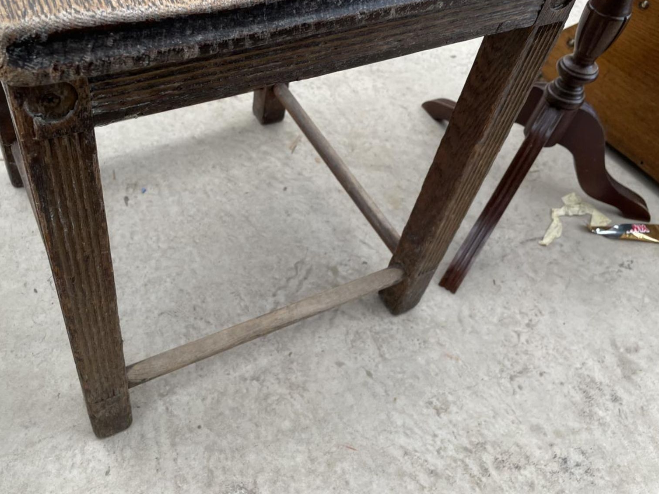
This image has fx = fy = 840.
Prompt: How far is the chair leg at (x=75, y=237) located from the surface at (x=107, y=109)? Give it in cm. Digits only.
Response: 15.7

Prompt: Estimate depth: the surface at (x=331, y=0). Give it in cm. Digits only.
Response: 71.9

Prompt: Estimate the distance between the camera and the chair leg at (x=75, y=237). Give it in cm. Digits only.
Response: 82.0

Prompt: Do you think the surface at (x=107, y=109) or the surface at (x=411, y=244) is closer to the camera?
Response: surface at (x=107, y=109)

Prompt: Tell me the distance from the viewpoint to the surface at (x=96, y=109). Give it in cm. Digits only.
Response: 71.9

Prompt: How far is the surface at (x=411, y=244) from the surface at (x=331, y=0)? Give it in cm. Digits only.
Response: 57.1

